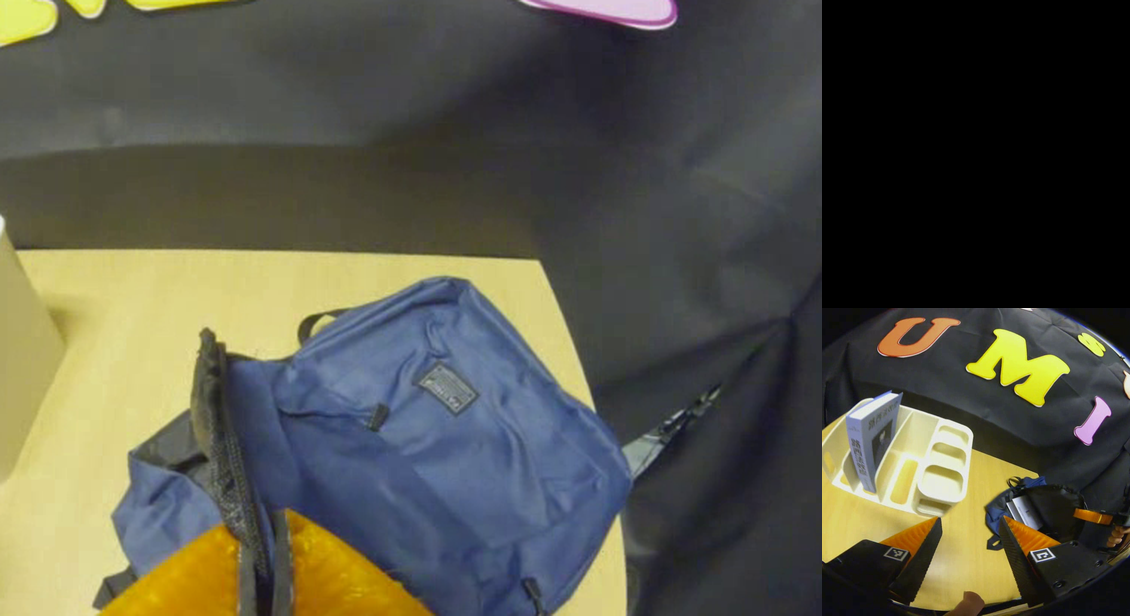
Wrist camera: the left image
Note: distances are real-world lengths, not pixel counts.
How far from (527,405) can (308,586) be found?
0.357 metres

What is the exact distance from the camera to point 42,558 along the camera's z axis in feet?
0.933

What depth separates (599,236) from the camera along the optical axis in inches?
21.66

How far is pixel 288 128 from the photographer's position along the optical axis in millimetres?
462

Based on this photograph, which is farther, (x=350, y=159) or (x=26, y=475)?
(x=350, y=159)

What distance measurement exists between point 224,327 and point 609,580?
502 mm

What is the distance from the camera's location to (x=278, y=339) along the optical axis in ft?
1.681

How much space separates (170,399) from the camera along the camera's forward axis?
43.4 cm

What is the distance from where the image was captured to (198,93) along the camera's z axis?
0.426m

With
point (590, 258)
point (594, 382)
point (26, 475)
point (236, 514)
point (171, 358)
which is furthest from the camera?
point (594, 382)

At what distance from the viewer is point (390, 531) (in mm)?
333

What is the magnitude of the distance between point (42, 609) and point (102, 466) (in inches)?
6.87

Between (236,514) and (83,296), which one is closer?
(236,514)

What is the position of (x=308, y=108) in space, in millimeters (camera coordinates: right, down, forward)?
(-88, -227, 447)

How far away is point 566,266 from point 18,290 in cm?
60.8

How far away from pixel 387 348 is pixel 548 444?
0.179 meters

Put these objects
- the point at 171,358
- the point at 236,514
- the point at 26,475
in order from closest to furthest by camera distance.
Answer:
1. the point at 236,514
2. the point at 26,475
3. the point at 171,358

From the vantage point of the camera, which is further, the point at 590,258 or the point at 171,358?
the point at 590,258

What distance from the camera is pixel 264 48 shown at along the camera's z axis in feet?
1.300

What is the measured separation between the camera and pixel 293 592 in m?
0.088

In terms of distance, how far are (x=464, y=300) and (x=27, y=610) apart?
0.535 meters

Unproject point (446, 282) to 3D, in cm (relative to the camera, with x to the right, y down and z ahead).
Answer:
(3.6, -2.8, 47.8)

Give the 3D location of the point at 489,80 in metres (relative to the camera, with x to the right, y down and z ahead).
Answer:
(0.092, -0.243, 0.425)
